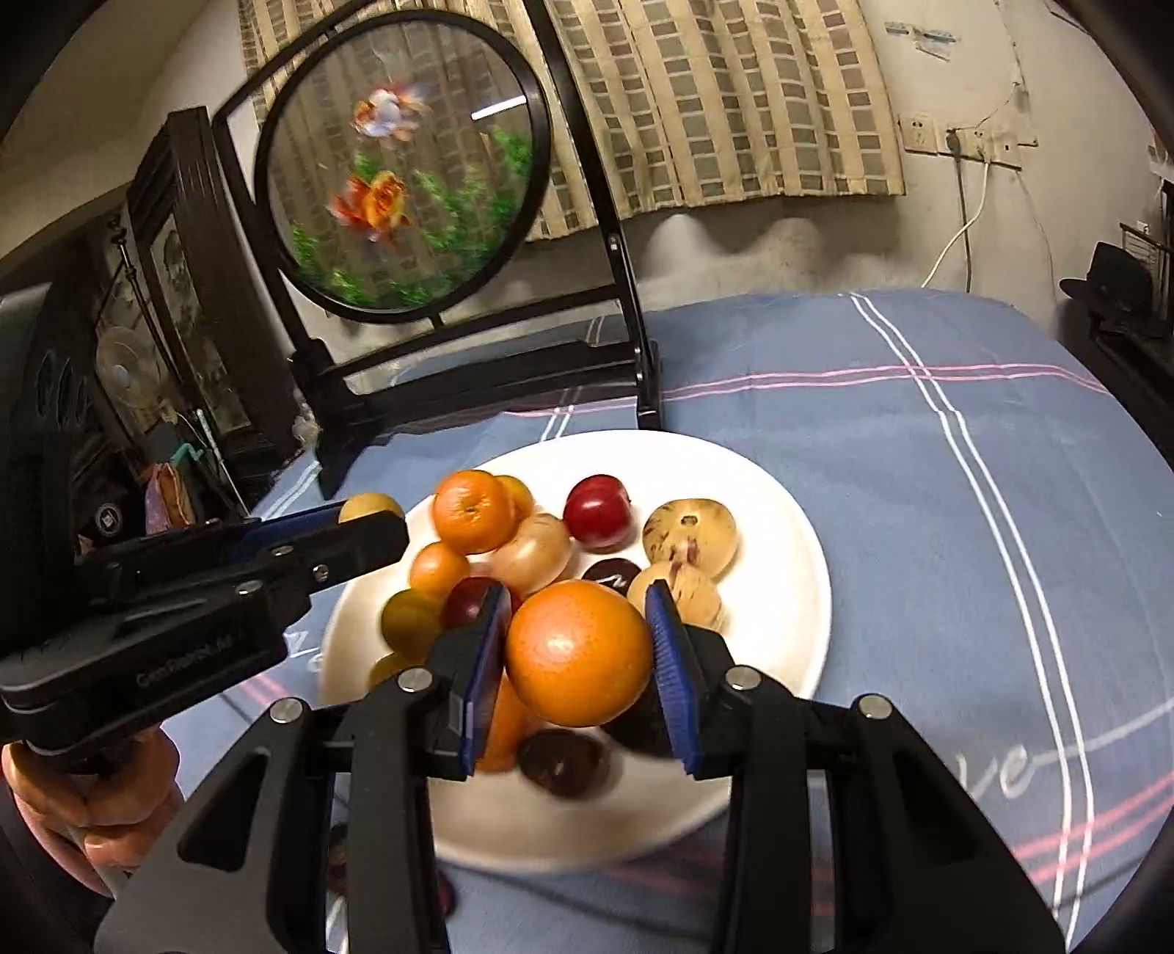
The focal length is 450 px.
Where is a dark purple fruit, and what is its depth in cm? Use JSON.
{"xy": [569, 763], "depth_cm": 13.4}
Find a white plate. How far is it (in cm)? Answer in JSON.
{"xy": [495, 823], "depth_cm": 13.4}
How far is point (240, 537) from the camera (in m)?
0.131
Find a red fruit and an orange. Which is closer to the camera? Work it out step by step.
Red fruit: pixel (596, 514), depth ≈ 23.1 cm
Orange: pixel (577, 641), depth ≈ 9.7 cm
Compare the depths: 9.7 < 23.1
Closer to the camera: orange
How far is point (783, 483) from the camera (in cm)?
24.4
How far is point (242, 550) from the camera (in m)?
0.128
